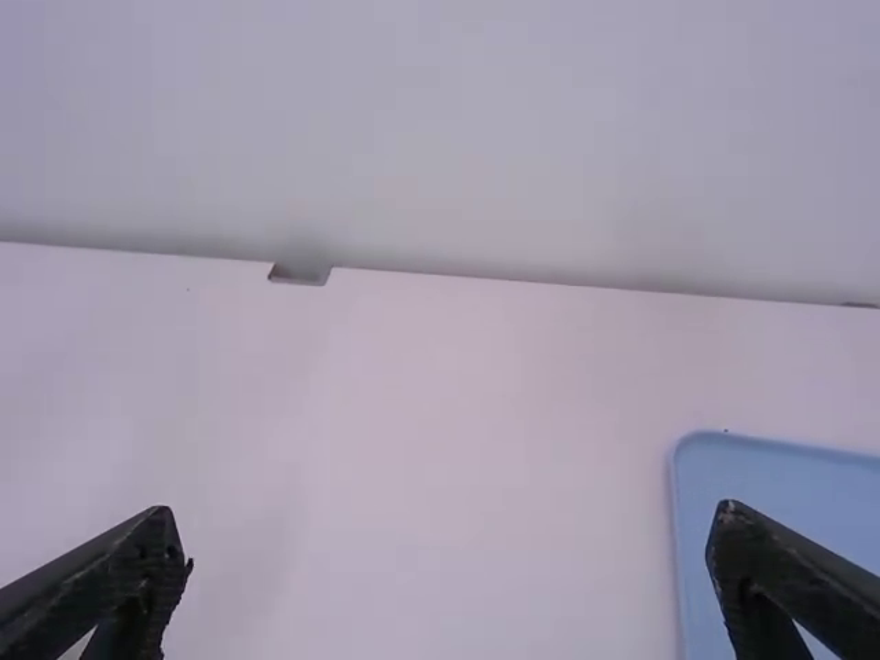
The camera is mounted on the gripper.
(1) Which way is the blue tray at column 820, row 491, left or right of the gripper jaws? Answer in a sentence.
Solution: Aligning the TCP with the blue tray requires a shift to the right.
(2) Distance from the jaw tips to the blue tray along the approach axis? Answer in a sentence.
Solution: To be level with the blue tray, the gripper must still advance 23.7 cm.
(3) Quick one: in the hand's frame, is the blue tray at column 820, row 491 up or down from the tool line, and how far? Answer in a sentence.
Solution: The TCP, moving up or down in the gripper's frame to center on the blue tray at column 820, row 491, needs to go 20.4 cm down.
